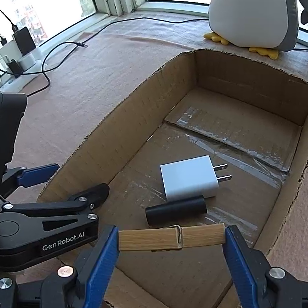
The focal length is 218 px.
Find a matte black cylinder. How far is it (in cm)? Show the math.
Position in the image: (176, 209)
Endpoints: (146, 218), (206, 205)
Apparent size = sqrt((206 - 146)^2 + (218 - 205)^2) = 61 px
Physical size ≈ 5.1 cm
Distance = focal length * physical size / apparent size = 218 * 5.1 / 61 = 18.2 cm
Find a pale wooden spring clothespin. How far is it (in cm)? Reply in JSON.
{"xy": [169, 238], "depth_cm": 10.9}
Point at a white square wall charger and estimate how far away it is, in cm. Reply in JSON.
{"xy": [190, 181], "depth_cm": 18.5}
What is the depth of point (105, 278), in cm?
8.5
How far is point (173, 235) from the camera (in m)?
0.11
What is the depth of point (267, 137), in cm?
22.4
